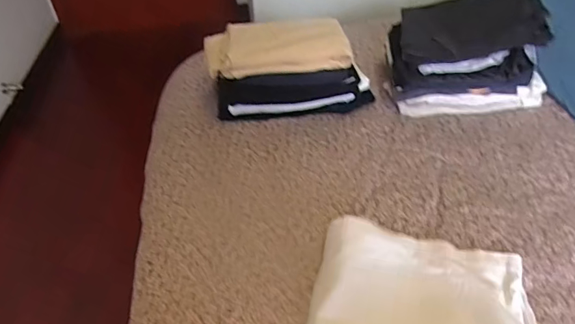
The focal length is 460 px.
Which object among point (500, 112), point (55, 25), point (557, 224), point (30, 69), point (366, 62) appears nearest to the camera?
point (557, 224)

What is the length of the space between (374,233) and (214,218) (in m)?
0.252

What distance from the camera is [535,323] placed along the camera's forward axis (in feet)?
1.869

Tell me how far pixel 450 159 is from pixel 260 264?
382mm

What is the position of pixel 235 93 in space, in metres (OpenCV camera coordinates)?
(-0.100, -0.132, 0.882)

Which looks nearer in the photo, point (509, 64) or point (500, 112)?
point (509, 64)

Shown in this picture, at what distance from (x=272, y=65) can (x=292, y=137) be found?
0.140 metres

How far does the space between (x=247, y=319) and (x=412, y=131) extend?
1.541 ft

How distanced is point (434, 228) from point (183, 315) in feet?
1.267

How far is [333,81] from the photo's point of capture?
0.891 m

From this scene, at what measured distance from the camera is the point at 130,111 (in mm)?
2139

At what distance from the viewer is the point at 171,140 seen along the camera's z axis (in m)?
0.888

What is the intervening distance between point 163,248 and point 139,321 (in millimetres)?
109

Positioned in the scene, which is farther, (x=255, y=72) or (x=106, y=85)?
(x=106, y=85)

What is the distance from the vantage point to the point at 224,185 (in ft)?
2.538

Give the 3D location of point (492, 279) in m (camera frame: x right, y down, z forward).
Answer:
(0.270, 0.155, 0.605)

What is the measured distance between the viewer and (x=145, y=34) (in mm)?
2270

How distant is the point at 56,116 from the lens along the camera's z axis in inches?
73.92

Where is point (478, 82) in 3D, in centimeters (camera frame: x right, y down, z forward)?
(35.6, -14.8, 85.4)

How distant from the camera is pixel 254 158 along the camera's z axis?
0.822m

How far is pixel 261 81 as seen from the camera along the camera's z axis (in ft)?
2.892

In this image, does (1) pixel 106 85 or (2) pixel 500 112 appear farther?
(1) pixel 106 85

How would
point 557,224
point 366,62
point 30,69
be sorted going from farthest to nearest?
point 30,69, point 366,62, point 557,224
